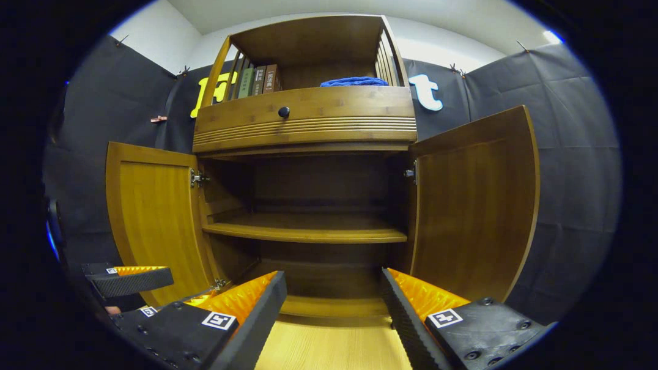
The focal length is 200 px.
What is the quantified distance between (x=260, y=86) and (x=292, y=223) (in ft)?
1.920

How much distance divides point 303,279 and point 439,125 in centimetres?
110.0

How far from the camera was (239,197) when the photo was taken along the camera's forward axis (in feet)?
2.231

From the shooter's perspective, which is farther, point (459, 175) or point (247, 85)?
point (247, 85)

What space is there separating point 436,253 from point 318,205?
1.892ft

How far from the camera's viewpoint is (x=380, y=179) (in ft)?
2.632

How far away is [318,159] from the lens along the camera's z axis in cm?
81.3

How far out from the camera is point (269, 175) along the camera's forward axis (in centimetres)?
82.1

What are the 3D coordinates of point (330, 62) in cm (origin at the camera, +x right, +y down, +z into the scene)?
(0.6, -65.4, 75.5)

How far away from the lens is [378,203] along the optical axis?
31.61 inches

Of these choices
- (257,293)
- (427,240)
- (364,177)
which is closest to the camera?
(257,293)

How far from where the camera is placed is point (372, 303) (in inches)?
20.12

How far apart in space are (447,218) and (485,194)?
98mm

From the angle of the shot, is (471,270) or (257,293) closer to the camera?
(257,293)

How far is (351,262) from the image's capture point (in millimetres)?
809

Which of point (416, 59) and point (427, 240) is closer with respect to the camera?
point (427, 240)

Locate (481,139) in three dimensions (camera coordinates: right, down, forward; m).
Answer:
(0.182, -0.061, 0.176)

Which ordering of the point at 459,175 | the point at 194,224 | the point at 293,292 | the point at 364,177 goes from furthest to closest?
the point at 364,177 → the point at 293,292 → the point at 194,224 → the point at 459,175

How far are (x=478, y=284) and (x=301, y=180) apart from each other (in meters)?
0.742

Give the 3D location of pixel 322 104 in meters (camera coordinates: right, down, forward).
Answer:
(-0.014, -0.201, 0.399)

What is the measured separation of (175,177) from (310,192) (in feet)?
1.792

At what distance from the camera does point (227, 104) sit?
415mm

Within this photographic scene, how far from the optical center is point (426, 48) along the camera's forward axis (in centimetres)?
93.0
